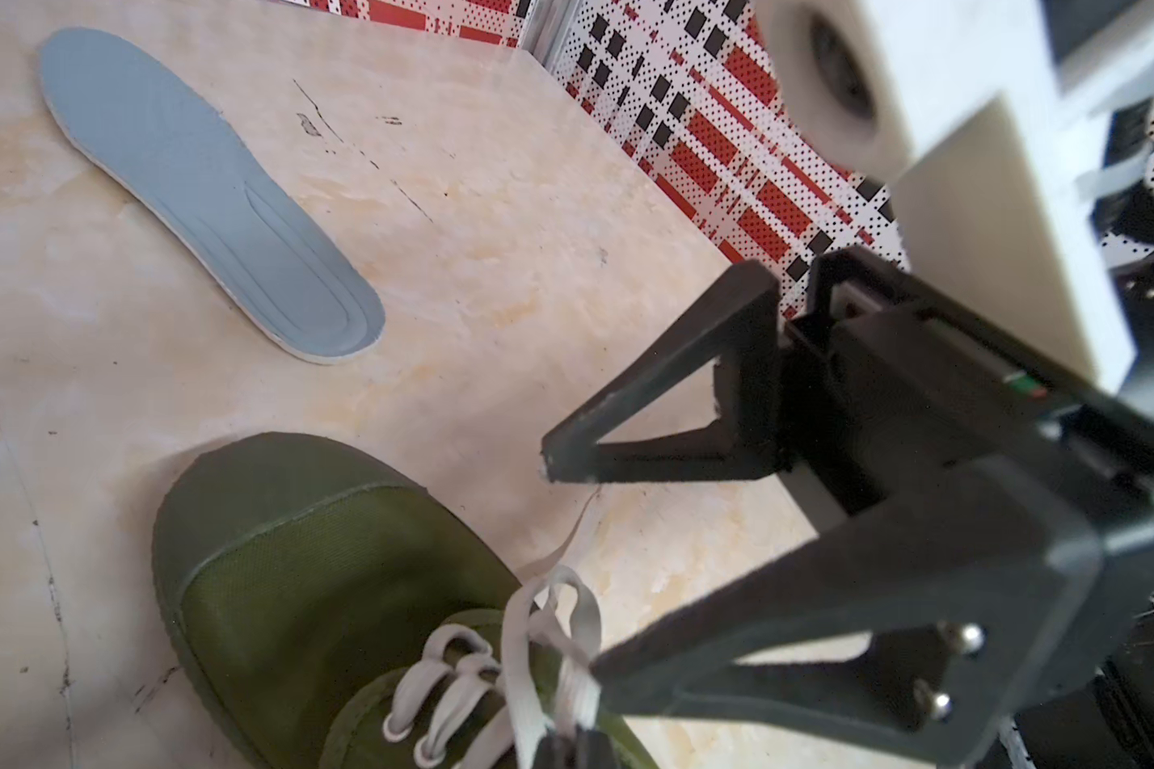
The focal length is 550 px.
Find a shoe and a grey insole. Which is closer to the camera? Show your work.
Shoe: at (332, 596), depth ≈ 17.6 cm
Grey insole: at (128, 111), depth ≈ 28.6 cm
Depths: 17.6 < 28.6
Closer: shoe
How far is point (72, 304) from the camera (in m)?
0.224
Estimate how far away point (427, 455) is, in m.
0.270
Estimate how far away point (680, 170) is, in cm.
65.7
